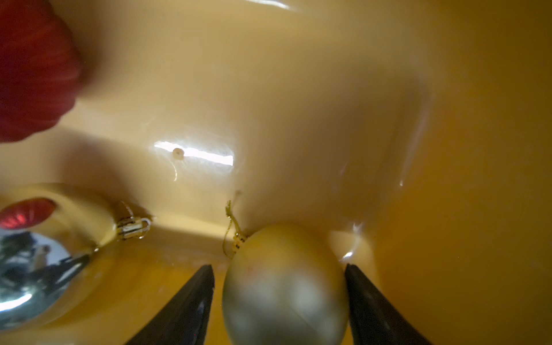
Would you say the spot at pixel (x=390, y=130) sits under 6.9 inches away from the camera?
A. No B. Yes

B

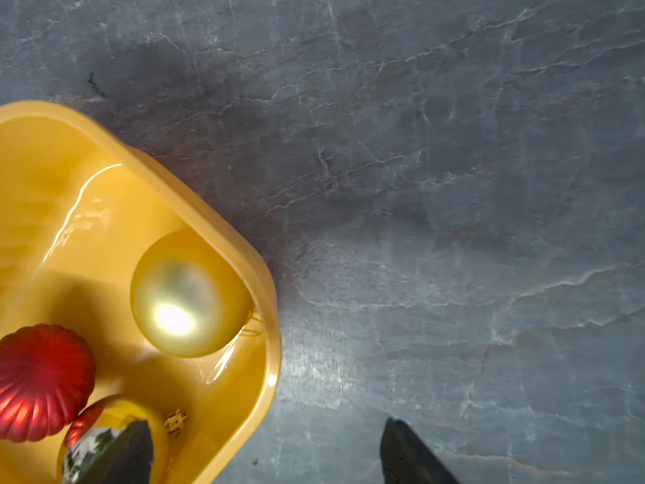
Would you say the spot at pixel (x=81, y=285) sits under 4 inches away from the camera?
A. Yes B. No

B

